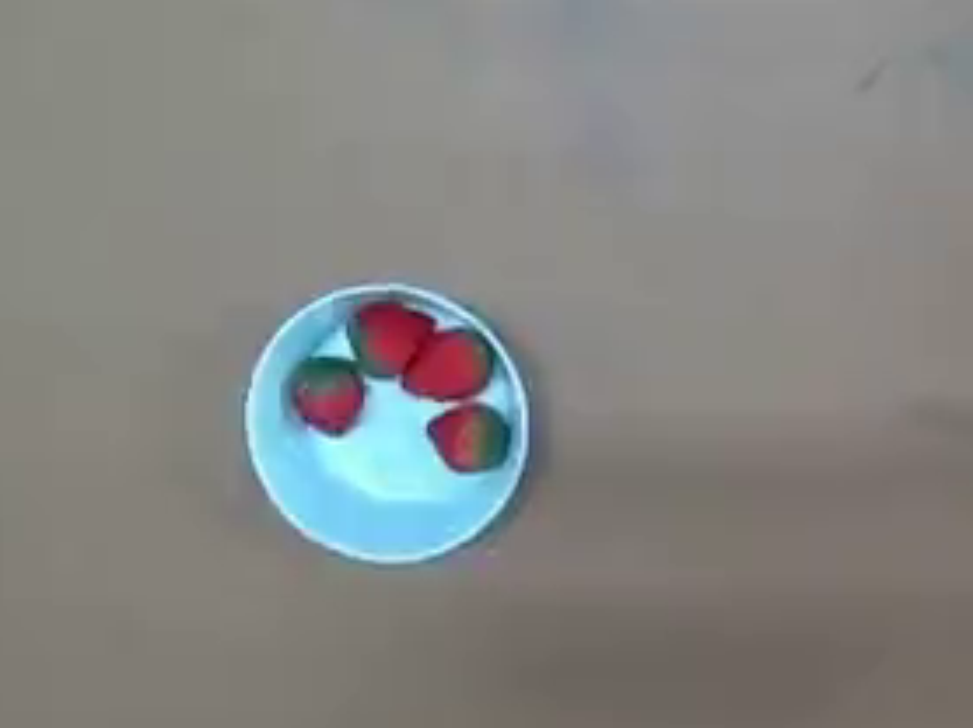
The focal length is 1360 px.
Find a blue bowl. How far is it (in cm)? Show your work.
Pixel: (369, 495)
Edge pixels: (246, 423), (526, 423)
Size in the image = 526 - 246 = 280 px
Actual size ~ 11.9 cm
Depth = focal length * actual size / size in the image = 1360 * 11.9 / 280 = 57.8 cm
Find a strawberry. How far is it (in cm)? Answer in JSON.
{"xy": [470, 435], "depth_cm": 59.0}
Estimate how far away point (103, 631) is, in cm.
63.4
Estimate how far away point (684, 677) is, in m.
0.64
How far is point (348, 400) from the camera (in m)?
0.59
